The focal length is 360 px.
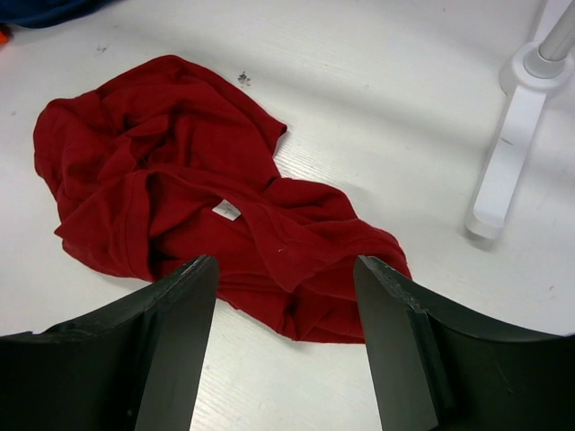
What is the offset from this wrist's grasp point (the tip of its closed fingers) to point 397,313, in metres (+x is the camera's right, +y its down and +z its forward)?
(0.029, 0.005, -0.057)

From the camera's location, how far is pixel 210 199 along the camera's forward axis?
1.053 ft

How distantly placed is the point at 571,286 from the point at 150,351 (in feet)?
1.240

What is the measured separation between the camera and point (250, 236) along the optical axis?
12.05 inches

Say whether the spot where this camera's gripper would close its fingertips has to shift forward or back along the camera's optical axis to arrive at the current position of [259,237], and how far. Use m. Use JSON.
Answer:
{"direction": "forward", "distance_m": 0.096}

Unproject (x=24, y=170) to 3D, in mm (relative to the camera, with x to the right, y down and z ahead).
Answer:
(-313, -53, 422)

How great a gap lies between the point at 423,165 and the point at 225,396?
299mm

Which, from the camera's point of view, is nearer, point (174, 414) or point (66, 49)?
point (174, 414)

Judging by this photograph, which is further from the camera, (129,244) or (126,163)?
(126,163)

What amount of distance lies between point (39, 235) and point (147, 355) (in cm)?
40.3

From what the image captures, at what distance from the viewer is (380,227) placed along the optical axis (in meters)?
0.353

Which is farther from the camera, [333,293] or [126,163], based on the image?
[126,163]

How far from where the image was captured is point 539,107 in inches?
13.47

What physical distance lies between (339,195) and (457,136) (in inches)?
6.08

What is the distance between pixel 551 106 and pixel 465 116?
0.279 ft

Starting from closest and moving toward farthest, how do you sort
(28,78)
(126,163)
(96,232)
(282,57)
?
(96,232) → (126,163) → (282,57) → (28,78)

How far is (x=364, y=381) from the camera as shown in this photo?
32.1 centimetres

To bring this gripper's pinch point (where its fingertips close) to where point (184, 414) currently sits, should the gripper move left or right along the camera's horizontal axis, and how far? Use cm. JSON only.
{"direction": "left", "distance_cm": 3.1}

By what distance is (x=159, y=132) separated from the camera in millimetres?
379

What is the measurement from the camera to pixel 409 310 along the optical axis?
8.4cm

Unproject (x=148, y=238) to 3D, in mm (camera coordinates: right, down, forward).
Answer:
(-123, 22, 319)

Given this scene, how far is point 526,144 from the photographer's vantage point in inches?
13.21

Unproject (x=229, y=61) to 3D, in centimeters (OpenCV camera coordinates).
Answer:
(-6.6, -18.3, 42.3)

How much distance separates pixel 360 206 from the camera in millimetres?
361

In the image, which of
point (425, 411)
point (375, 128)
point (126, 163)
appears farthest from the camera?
point (375, 128)

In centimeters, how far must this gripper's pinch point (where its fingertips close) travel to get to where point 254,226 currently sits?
10.6

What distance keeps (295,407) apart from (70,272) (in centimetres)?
27.5
